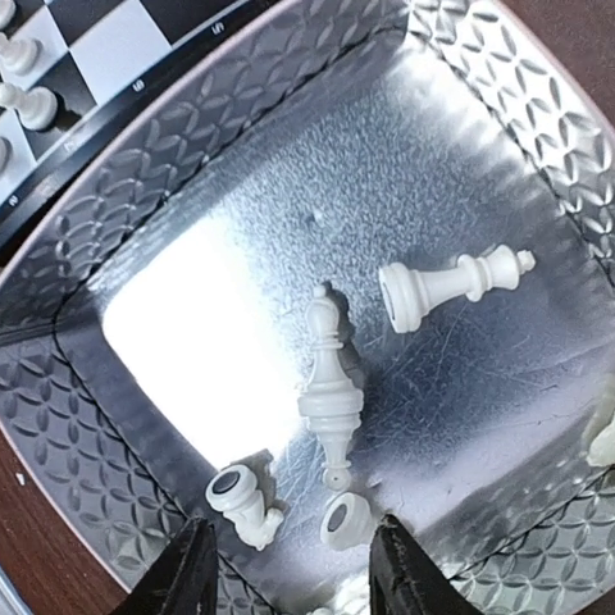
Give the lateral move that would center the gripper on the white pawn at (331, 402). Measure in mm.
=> 11 right
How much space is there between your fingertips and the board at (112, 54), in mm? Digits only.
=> 156
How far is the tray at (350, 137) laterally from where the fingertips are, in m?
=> 0.018 right
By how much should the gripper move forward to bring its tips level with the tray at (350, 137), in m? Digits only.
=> 0.074
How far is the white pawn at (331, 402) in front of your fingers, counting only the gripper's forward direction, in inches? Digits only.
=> 1.4
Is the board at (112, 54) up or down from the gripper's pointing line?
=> up
